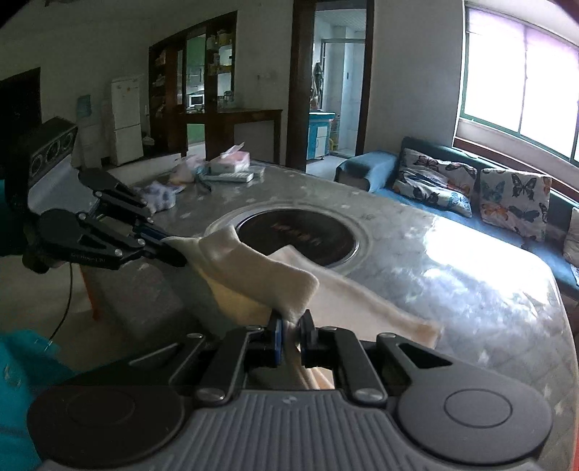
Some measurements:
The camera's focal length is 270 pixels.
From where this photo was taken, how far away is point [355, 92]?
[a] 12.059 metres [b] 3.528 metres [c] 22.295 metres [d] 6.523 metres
b
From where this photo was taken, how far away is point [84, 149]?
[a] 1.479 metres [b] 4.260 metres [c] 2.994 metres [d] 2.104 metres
c
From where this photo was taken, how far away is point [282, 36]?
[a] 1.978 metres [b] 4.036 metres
a
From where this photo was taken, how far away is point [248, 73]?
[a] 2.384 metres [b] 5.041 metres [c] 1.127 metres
a
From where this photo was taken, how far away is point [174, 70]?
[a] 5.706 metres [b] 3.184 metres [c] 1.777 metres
b
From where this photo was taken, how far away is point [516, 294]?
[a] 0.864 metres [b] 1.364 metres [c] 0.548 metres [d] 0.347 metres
d
